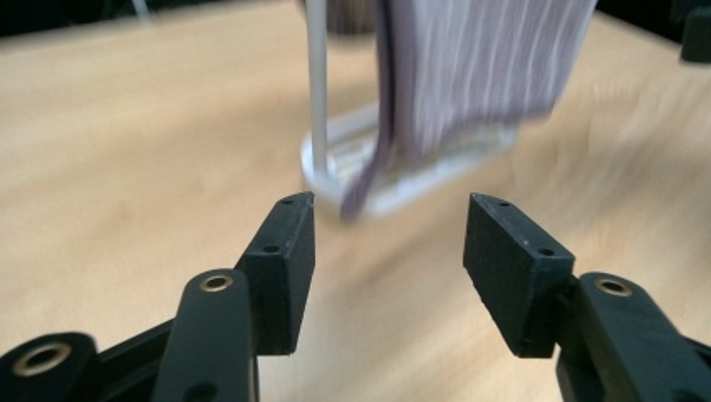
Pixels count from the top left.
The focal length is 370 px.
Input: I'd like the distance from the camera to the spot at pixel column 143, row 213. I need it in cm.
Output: around 20.3 cm
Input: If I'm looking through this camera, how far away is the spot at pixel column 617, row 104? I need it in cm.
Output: around 30.5 cm
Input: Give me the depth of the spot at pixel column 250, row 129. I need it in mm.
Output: around 255 mm
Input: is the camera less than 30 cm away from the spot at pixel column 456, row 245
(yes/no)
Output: yes
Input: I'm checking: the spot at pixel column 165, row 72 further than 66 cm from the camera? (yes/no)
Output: no
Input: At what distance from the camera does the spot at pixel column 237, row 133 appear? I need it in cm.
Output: around 25.2 cm
